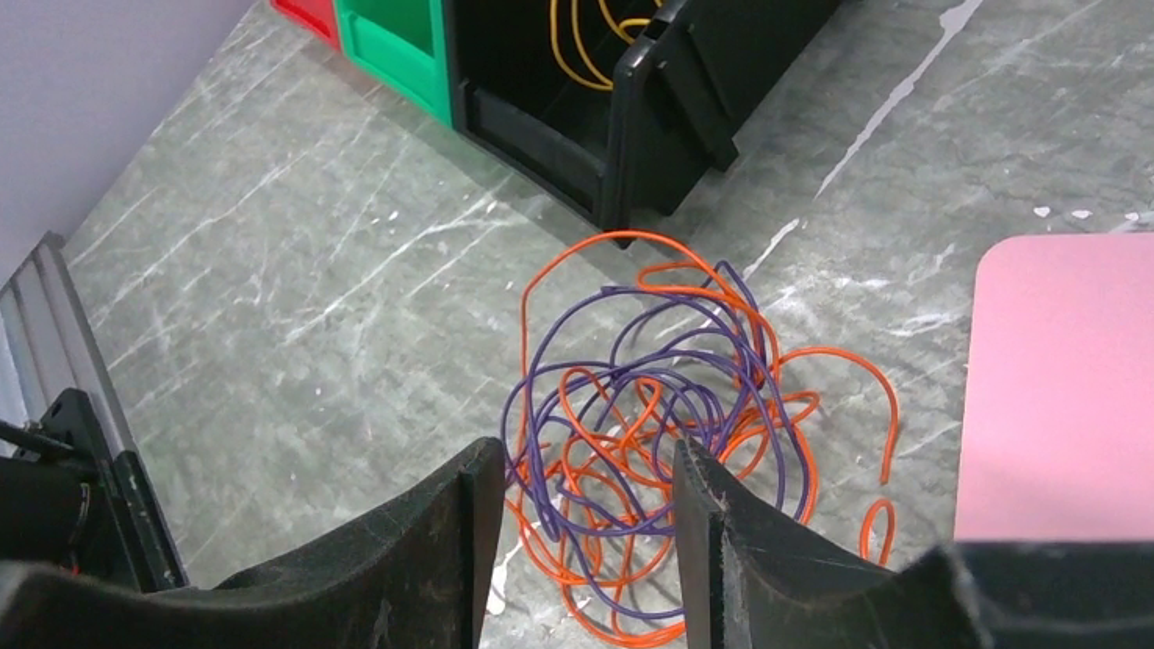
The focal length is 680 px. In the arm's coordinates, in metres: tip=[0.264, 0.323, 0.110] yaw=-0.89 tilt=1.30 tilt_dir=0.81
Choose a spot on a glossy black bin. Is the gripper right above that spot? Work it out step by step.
Glossy black bin: at (621, 147)
Going straight down, the gripper lands at: (723, 530)
Offset right in the image ~ -0.009 m
Offset up in the image ~ 0.122 m
Image right, in the arm's axes = (cos(yaw), sin(yaw)) = (cos(-0.89), sin(-0.89)) = (0.629, -0.777)
Image up, in the arm's axes = (-sin(yaw), cos(yaw)) = (0.777, 0.629)
Move = offset right * image right + offset up * image up = -0.009 * (0.629, -0.777) + 0.122 * (0.777, 0.629) = (0.089, 0.084) m
Target = tip + move = (0.264, 0.323) + (0.089, 0.084) = (0.353, 0.407) m
Distance to move = sqrt(0.089**2 + 0.084**2) = 0.122 m
Lined up (within 0.02 m)? 0.122 >= 0.02, so no
